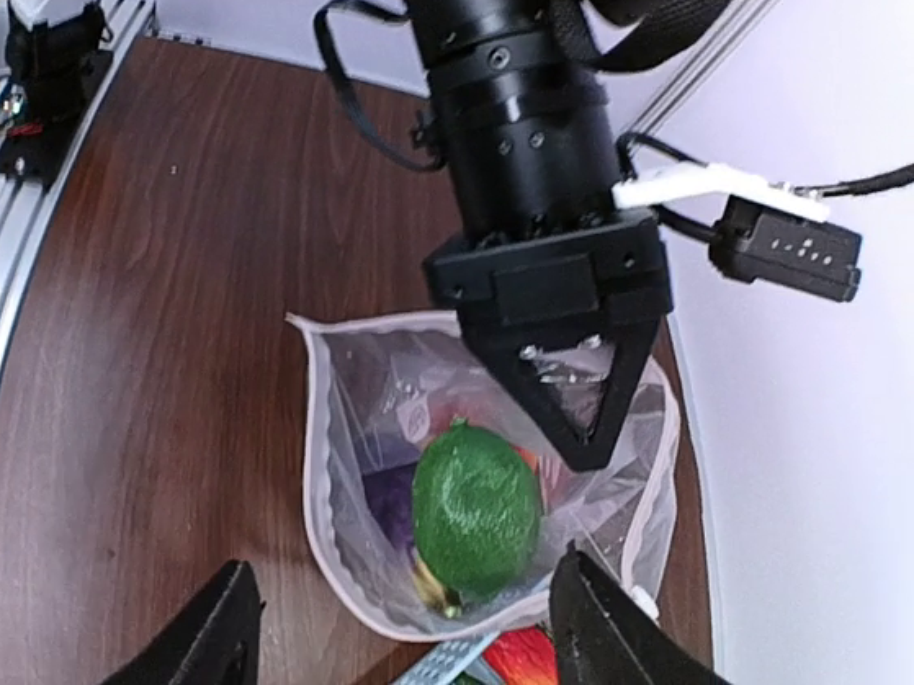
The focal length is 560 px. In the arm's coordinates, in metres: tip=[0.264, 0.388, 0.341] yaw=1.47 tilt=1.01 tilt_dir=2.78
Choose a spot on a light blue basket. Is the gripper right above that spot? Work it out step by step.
Light blue basket: pixel (450, 659)
Going straight down, the gripper lands at: (236, 581)
Offset right in the picture ≈ 0.140 m
Offset up in the picture ≈ -0.053 m
Picture right, in the arm's axes = (cos(yaw), sin(yaw)) = (cos(1.47), sin(1.47)) = (0.101, 0.995)
Picture up, in the arm's axes = (-sin(yaw), cos(yaw)) = (-0.995, 0.101)
Move = offset right × picture right + offset up × picture up = 0.140 × (0.101, 0.995) + (-0.053) × (-0.995, 0.101) = (0.067, 0.134) m
Target = tip + move = (0.264, 0.388) + (0.067, 0.134) = (0.331, 0.522) m
Length of the move = √(0.067² + 0.134²) = 0.150 m
Lined up (within 0.02 m)? 0.150 ≥ 0.02, so no
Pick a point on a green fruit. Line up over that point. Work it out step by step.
Green fruit: pixel (476, 492)
Going straight down, the gripper lands at: (236, 581)
Offset right in the picture ≈ 0.081 m
Offset up in the picture ≈ 0.041 m
Picture right, in the arm's axes = (cos(yaw), sin(yaw)) = (cos(1.47), sin(1.47)) = (0.101, 0.995)
Picture up, in the arm's axes = (-sin(yaw), cos(yaw)) = (-0.995, 0.101)
Move = offset right × picture right + offset up × picture up = 0.081 × (0.101, 0.995) + 0.041 × (-0.995, 0.101) = (-0.033, 0.085) m
Target = tip + move = (0.264, 0.388) + (-0.033, 0.085) = (0.231, 0.473) m
Length of the move = √((-0.033)² + 0.085²) = 0.091 m
Lined up before moving (within 0.02 m)? 0.091 ≥ 0.02, so no
